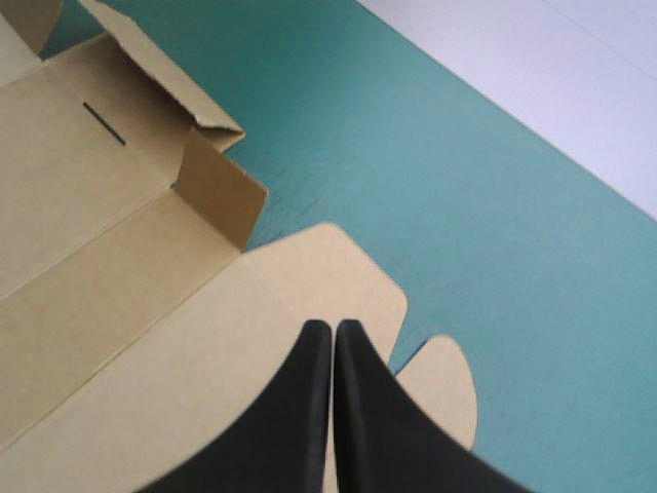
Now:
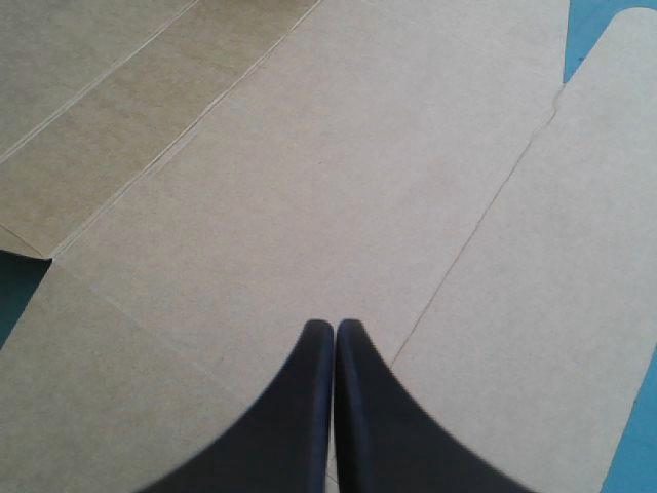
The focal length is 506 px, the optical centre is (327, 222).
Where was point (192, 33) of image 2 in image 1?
[105, 269]
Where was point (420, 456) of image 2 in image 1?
on the gripper
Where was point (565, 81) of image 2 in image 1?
hidden
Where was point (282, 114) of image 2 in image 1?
[163, 385]
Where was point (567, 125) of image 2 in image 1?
hidden
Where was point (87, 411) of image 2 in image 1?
out of view
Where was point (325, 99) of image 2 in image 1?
[201, 376]
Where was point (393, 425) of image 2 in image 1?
on the gripper
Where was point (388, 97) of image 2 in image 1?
[250, 386]
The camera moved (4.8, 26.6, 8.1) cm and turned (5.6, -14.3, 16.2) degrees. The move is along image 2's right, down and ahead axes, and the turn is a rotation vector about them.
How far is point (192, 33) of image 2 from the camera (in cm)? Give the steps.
Same point in image 1: (105, 269)
Lens distortion: small
Corrected for the turn = (105, 269) rotated by (-5.6, 14.3, -16.2) degrees = (266, 354)
Shift in y = 354 - 33 = 321 px
Pixels from centre = 354 - 222 = 132 px
Depth = (focal length × move down - pixels from centre × move ahead) / shift = (506 × 26.6 - 132 × 8.1) / 321 = (13459.6 - 1069.2) / 321 = 12390.4 / 321 = 38.6 cm
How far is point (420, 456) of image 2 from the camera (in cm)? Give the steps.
Same point in image 1: it moves with the camera, so can't triangulate
Depth by eye ≈ 6.8 cm
